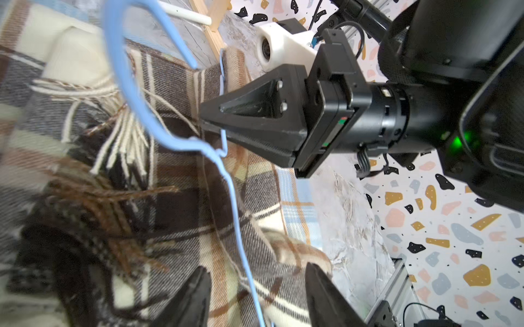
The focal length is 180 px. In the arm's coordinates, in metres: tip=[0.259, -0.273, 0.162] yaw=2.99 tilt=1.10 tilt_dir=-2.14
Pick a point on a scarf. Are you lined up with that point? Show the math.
Scarf: pixel (184, 226)
Spot straight below the gripper: (185, 274)
Error right in the picture ≈ -0.009 m
Error up in the picture ≈ 0.040 m
Picture right, in the arm's axes = (cos(yaw), sin(yaw)) = (cos(2.99), sin(2.99)) = (-0.989, 0.151)
Picture up, in the arm's axes = (-sin(yaw), cos(yaw)) = (-0.151, -0.989)
Move = error right × picture right + error up × picture up = -0.009 × (-0.989, 0.151) + 0.040 × (-0.151, -0.989) = (0.003, -0.041) m
Goal = tip + move = (0.259, -0.273) + (0.003, -0.041) = (0.262, -0.314) m
Length of the move = √(0.003² + (-0.041)²) = 0.041 m
Lined up (within 0.02 m)? 0.041 ≥ 0.02, so no
